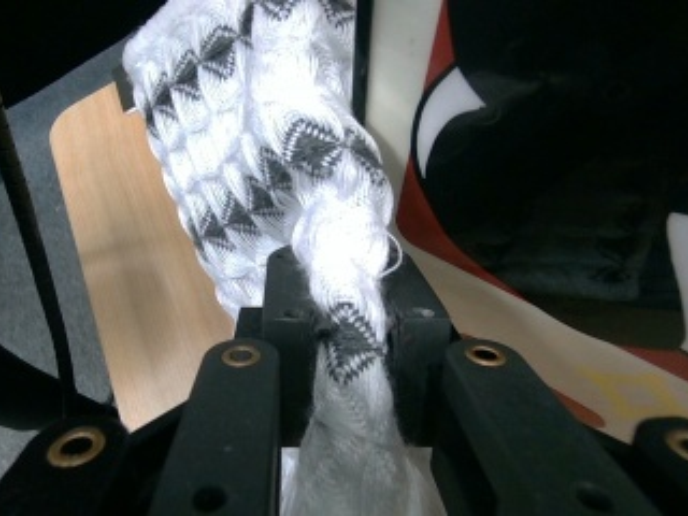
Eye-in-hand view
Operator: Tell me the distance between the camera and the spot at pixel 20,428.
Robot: 36.2 cm
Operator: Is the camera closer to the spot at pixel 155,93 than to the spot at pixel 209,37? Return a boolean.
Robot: false
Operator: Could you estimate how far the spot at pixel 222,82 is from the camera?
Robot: 10.3 cm
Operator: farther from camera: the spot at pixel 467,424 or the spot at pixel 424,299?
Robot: the spot at pixel 424,299
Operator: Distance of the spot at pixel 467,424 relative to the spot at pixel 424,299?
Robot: 2.5 cm
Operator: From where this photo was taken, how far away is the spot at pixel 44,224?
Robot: 107.1 cm
